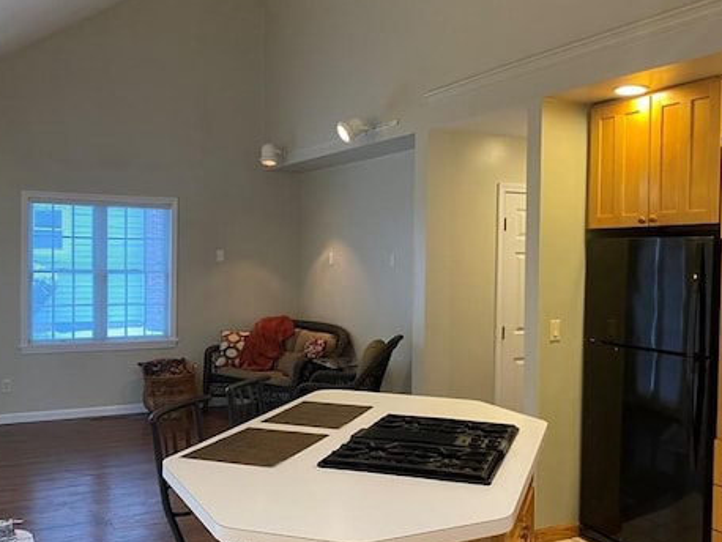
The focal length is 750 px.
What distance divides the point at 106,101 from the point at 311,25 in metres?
2.07

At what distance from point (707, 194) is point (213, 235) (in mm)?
5263

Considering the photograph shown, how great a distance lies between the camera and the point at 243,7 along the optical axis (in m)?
7.64

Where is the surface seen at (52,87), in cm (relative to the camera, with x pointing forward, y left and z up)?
(690, 278, 165)

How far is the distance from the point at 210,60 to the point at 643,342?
544 cm

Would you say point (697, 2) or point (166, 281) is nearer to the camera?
point (697, 2)

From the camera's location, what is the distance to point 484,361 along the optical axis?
5.22 meters

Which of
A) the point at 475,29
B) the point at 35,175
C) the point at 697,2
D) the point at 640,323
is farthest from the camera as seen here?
the point at 35,175

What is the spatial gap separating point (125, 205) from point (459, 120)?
3.92 meters

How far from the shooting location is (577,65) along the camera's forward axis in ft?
11.8

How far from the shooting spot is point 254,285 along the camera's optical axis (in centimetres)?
779

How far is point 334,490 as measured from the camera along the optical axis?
1.90 metres

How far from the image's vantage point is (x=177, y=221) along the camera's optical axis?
744cm

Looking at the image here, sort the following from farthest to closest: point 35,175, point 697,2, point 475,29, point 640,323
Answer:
point 35,175 → point 475,29 → point 640,323 → point 697,2

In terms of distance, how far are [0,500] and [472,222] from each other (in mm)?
3438

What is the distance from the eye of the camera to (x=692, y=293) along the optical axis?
3.35 m

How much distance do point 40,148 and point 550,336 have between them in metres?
5.08

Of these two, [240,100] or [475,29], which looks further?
[240,100]

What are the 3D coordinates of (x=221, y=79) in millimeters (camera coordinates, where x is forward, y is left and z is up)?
(7583, 1388, 1907)

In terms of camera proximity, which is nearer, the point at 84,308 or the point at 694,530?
the point at 694,530

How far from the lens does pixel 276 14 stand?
294 inches

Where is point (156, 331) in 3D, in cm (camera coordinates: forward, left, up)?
(742, 200, -60)

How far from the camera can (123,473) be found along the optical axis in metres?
5.24
